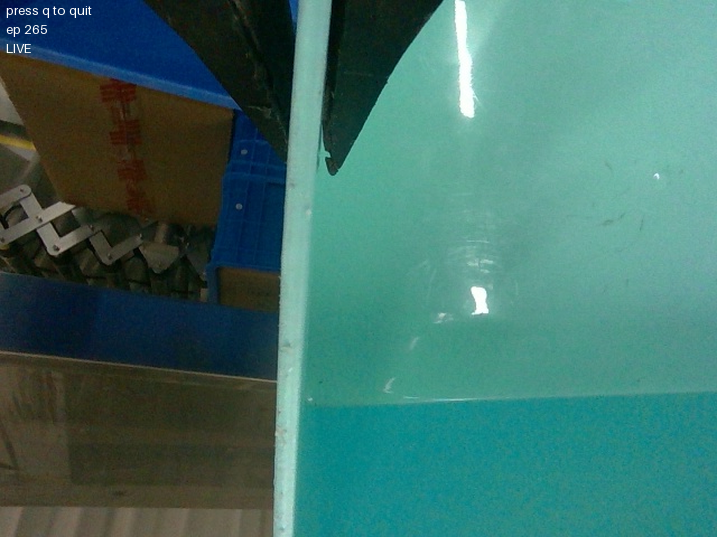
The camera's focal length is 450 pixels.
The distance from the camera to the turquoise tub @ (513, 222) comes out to 176 millimeters.
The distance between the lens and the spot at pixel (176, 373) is 464 millimeters.
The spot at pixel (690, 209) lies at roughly 180 millimeters from the camera.
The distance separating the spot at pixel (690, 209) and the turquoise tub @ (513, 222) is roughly 74 millimeters.
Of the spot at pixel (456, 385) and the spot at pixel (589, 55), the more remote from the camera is the spot at pixel (456, 385).
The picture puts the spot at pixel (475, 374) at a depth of 190 millimeters.
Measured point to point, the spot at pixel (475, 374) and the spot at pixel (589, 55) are 131 millimeters apart.
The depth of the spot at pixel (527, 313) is 186 millimeters.
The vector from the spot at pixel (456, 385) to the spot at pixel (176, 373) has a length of 360 millimeters.
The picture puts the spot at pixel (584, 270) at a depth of 184 millimeters.
